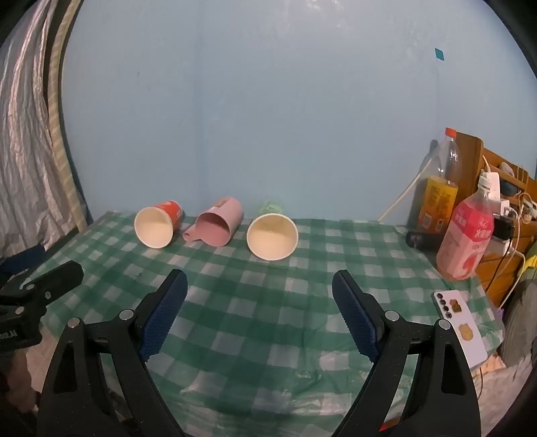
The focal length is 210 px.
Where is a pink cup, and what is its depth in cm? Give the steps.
Location: (215, 226)
Endpoints: (202, 240), (238, 201)
Apparent size = √((238 - 202)² + (240 - 201)²) = 53 px
Real size ≈ 10.9 cm
Distance from the camera = focal length · real size / apparent size = 210 · 10.9 / 53 = 43.2 cm
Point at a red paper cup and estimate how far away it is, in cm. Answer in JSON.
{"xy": [155, 223], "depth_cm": 40.9}
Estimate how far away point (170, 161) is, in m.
0.453
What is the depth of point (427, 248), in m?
0.338
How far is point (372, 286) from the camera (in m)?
0.285
